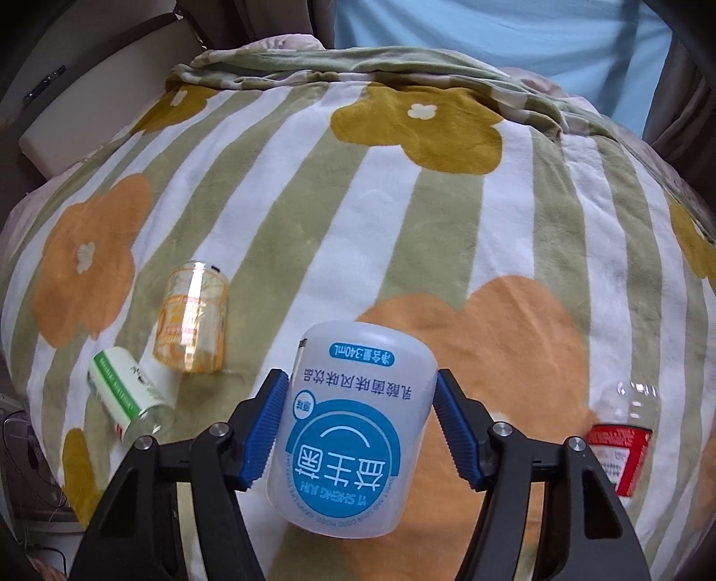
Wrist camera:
Give the pixel coordinates of the flowered blanket. -> <403, 201>
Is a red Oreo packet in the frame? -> no
Give the depth of the spot at <223, 201> relative to the camera. Round it. -> ~29 centimetres
does the spot at <366, 216> exceed 20 centimetres in distance from the camera -> yes
